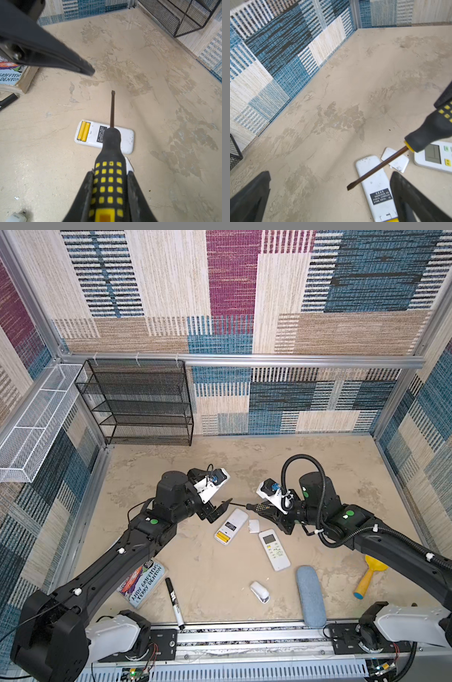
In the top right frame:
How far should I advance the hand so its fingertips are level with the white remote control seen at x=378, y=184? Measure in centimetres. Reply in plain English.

Along the tool axis, the white remote control seen at x=378, y=184 sits beyond the tool tip by 9.7 centimetres.

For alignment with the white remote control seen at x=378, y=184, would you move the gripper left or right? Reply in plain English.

To bring the tool in line with the white remote control seen at x=378, y=184, nudge it right.

